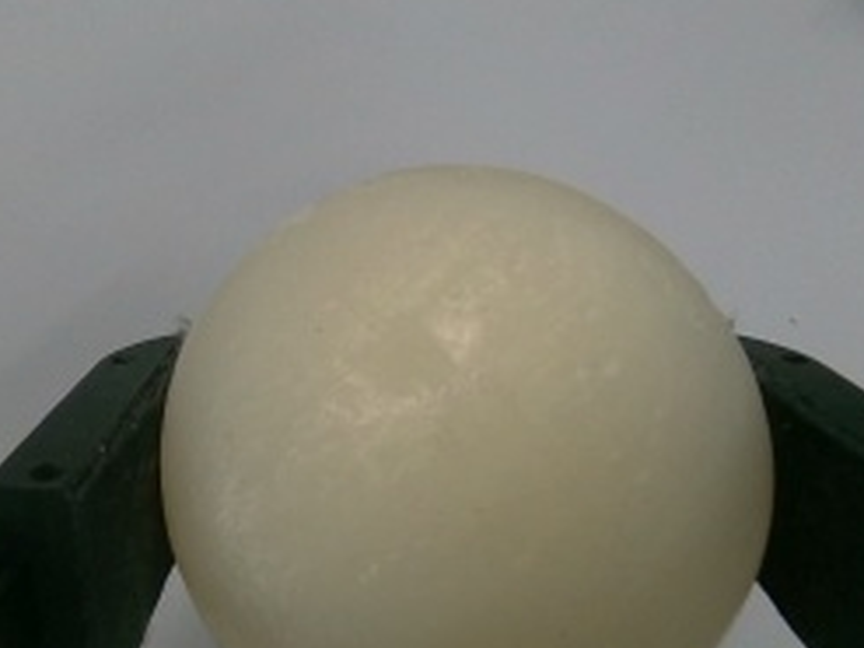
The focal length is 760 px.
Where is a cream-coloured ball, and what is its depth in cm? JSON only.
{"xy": [466, 481], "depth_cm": 6.7}
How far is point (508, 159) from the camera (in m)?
0.188
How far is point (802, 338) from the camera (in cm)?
17.3
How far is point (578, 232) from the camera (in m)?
0.077
